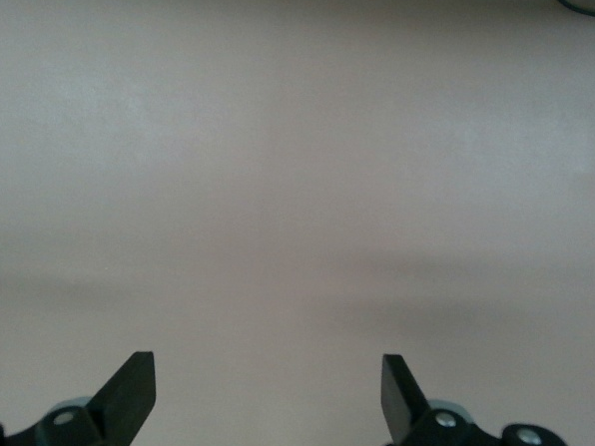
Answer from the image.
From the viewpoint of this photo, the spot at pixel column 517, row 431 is 9.8cm away.
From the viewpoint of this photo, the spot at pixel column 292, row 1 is 52.9cm away.
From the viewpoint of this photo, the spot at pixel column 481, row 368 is 61.3cm away.
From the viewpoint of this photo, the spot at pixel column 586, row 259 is 59.3cm away.
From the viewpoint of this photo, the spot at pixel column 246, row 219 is 57.1cm away.
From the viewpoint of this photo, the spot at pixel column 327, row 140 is 55.8cm away.
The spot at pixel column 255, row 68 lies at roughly 54.0cm from the camera.
